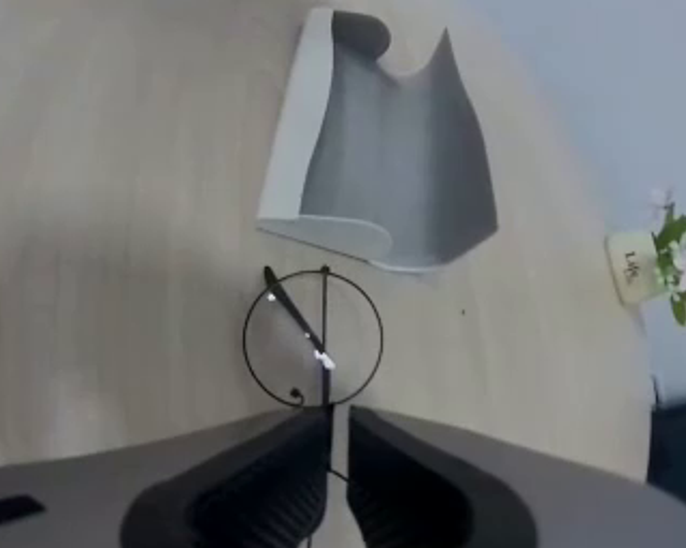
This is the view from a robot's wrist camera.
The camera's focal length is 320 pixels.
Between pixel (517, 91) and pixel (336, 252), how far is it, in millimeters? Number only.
451

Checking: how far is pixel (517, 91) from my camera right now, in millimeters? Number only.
409

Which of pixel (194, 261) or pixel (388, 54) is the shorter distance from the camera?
pixel (194, 261)

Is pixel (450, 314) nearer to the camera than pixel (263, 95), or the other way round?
pixel (263, 95)

